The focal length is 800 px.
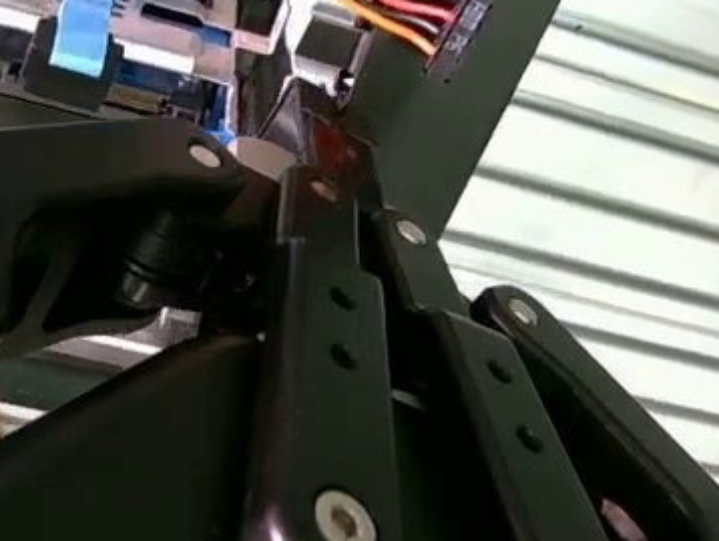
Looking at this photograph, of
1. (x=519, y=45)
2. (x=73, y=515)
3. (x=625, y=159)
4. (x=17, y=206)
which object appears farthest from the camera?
(x=625, y=159)

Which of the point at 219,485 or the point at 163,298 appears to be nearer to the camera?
the point at 219,485

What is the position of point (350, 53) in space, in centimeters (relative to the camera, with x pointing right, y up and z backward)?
(-0.2, 4.8, -17.5)

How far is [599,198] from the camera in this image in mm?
417

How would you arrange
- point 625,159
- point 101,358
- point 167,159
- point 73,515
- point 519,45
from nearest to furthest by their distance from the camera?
point 73,515, point 167,159, point 519,45, point 101,358, point 625,159

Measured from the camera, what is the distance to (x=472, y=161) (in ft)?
0.623

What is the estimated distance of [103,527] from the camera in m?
0.063

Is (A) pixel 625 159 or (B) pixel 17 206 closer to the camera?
(B) pixel 17 206

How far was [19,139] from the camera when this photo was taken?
92 mm

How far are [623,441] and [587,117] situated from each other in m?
0.303

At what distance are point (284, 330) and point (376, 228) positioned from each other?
4.6 cm

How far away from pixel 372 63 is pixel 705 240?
32.3 centimetres

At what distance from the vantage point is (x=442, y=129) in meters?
0.184

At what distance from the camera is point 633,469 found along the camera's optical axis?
10.8cm

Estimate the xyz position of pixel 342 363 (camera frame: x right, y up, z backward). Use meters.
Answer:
(-0.002, -0.010, -0.088)

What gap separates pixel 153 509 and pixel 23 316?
40 millimetres

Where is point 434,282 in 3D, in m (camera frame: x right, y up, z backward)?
(0.011, -0.002, -0.122)

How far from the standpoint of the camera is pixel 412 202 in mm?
195

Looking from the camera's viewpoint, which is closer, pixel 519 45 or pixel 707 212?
pixel 519 45

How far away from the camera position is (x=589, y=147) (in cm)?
39.9

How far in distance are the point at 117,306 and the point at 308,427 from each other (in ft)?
0.145

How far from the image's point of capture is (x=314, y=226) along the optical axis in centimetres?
11.1

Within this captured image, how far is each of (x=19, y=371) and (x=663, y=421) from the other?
1.372 feet
